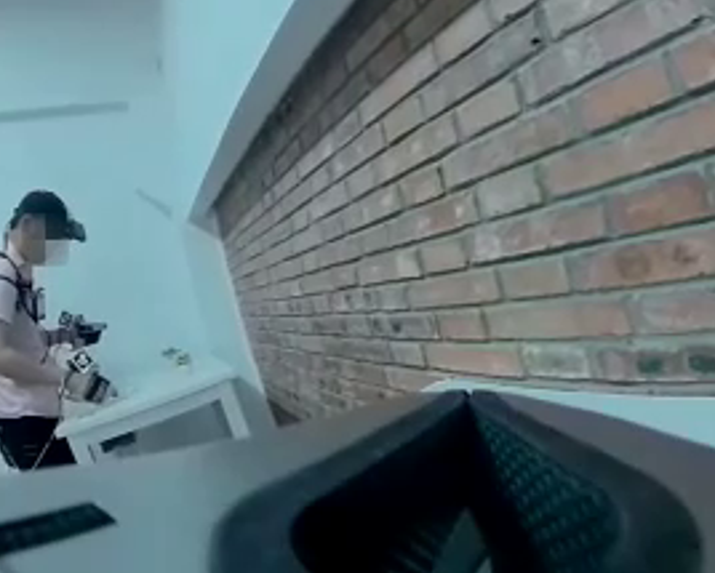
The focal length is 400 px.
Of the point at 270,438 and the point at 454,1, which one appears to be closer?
the point at 270,438

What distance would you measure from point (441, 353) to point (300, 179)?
59.5 cm

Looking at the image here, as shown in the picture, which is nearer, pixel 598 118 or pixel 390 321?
pixel 598 118

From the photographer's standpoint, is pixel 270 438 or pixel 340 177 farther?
pixel 340 177

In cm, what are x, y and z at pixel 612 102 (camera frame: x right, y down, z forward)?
(25.0, -18.1, 31.9)

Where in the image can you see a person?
(22, 326)

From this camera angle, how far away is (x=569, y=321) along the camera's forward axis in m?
0.45

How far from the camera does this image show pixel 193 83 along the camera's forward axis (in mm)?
1339

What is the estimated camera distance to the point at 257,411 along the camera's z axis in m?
2.17

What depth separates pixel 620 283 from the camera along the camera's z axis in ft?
1.23

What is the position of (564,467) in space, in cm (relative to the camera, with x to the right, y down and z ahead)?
(3.8, 3.8, 7.2)

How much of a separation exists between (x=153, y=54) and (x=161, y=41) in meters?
0.09

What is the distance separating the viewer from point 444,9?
47.3 cm

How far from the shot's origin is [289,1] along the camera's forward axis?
574 mm

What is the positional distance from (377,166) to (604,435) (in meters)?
0.69

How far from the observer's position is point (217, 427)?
214.4 centimetres

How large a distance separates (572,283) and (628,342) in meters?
0.10

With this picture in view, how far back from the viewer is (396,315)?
80.3cm
